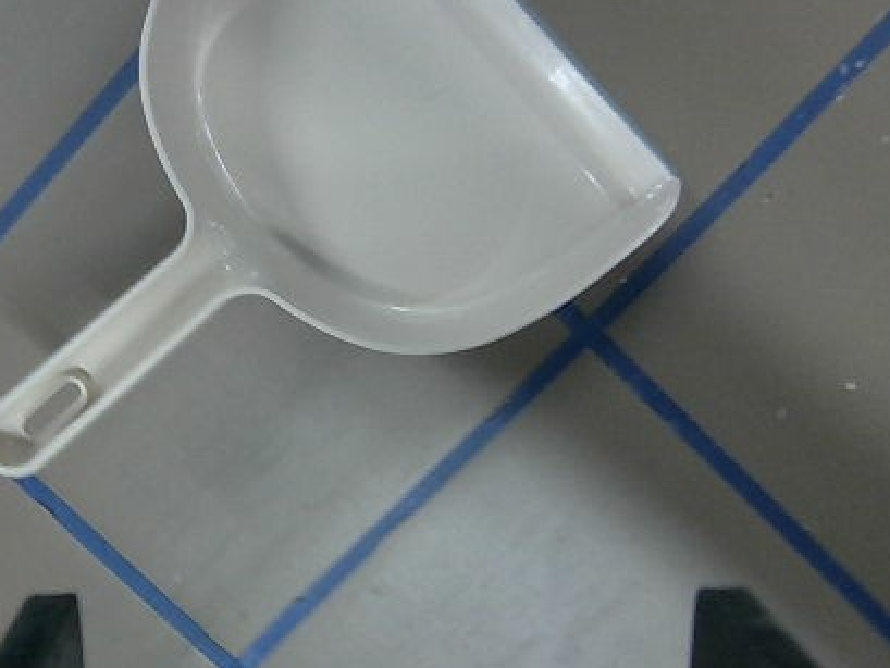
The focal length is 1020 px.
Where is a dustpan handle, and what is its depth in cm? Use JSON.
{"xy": [31, 423], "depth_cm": 41.0}
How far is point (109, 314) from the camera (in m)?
0.41
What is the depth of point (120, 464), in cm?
49.6
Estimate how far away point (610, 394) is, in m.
0.47
